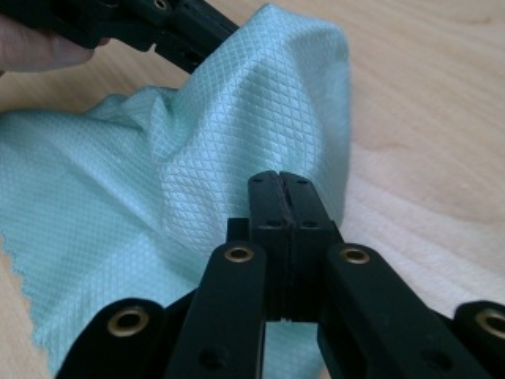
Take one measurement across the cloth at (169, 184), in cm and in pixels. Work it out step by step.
Actual size ≈ 17.8 cm
Opposite edges: (5, 252), (348, 112)
Size in the image = √((348 − 5)² + (252 − 112)²) = 370 px
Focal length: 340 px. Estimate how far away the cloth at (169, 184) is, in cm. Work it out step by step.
Depth = focal length × actual size ÷ size in the image = 340 × 17.8 ÷ 370 = 16.4 cm
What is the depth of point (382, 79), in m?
0.18
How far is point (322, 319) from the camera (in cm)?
7.8
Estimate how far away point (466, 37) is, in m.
0.18
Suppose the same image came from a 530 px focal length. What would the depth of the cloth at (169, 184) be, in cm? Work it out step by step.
Depth = focal length × actual size ÷ size in the image = 530 × 17.8 ÷ 370 = 25.5 cm
